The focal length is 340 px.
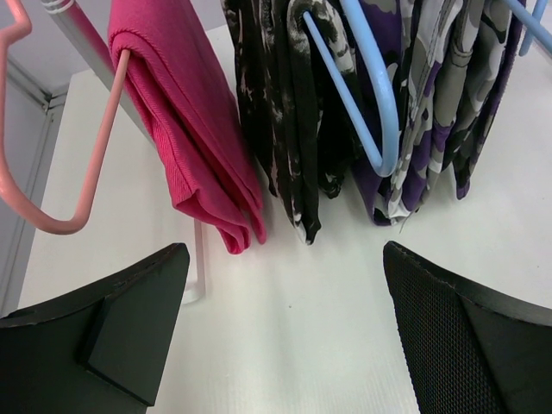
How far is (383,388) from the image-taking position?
0.312 m

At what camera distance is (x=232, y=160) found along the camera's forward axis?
305mm

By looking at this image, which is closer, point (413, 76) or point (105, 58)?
point (413, 76)

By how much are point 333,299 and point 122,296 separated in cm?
29.5

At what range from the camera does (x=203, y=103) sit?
0.891 ft

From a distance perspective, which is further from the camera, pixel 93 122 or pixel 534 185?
pixel 93 122

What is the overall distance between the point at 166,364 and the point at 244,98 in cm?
31.8

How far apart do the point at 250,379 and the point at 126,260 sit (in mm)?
226

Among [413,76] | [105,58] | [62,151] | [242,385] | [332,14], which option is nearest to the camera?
[332,14]

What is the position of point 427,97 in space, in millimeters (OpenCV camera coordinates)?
(101, -76, 230)

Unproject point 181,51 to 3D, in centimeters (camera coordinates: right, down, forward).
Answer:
(-7.6, -12.0, 25.6)

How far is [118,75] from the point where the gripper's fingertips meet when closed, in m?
0.123

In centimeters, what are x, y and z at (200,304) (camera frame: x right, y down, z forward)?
(-9.3, 11.2, 39.1)

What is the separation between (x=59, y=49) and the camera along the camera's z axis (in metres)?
0.630

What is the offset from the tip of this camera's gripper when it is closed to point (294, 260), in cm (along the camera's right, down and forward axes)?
(1.5, 4.2, 24.0)

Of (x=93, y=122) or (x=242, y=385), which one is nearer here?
(x=242, y=385)

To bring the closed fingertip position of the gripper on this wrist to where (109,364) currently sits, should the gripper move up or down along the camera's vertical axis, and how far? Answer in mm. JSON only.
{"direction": "down", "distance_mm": 21}

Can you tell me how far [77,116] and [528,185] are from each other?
703mm

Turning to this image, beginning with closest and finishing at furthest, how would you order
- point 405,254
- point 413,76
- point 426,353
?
point 426,353 → point 405,254 → point 413,76

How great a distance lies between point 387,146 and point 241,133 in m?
0.369

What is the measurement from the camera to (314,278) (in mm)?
375

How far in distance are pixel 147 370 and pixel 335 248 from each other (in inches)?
11.66

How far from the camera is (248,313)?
0.373 meters

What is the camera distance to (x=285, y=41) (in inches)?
7.92

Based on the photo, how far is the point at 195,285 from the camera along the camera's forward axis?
383mm

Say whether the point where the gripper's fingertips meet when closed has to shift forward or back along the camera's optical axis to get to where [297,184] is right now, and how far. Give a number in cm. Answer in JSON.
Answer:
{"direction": "forward", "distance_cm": 13.3}

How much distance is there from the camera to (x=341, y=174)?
14.05 inches
